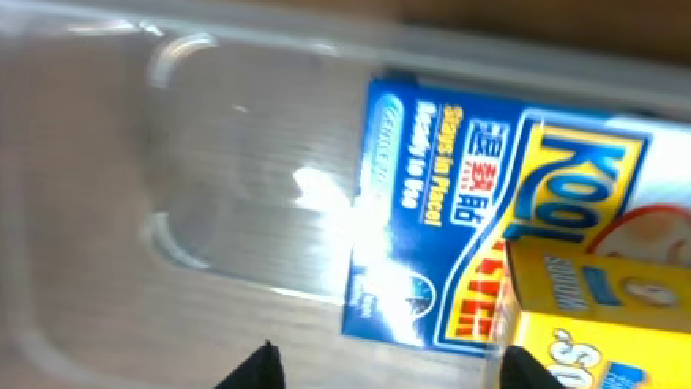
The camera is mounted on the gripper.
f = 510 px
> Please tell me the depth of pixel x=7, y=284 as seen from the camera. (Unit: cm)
26.0
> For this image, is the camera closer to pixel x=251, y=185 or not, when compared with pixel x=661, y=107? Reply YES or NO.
NO
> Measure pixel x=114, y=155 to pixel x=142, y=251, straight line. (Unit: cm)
4.5
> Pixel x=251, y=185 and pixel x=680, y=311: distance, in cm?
16.2
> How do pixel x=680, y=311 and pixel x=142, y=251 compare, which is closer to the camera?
pixel x=680, y=311
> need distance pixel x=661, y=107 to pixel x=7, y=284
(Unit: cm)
30.0
